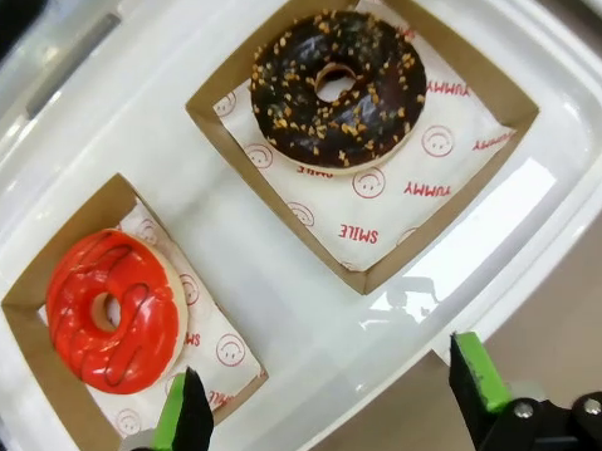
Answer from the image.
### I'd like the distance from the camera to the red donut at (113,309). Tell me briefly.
Maybe 25.4 cm.

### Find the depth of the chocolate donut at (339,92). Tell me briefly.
Depth: 24.4 cm.

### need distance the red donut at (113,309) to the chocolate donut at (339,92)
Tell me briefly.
They're about 18.2 cm apart.

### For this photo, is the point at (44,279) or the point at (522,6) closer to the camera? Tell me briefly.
Going with the point at (522,6).

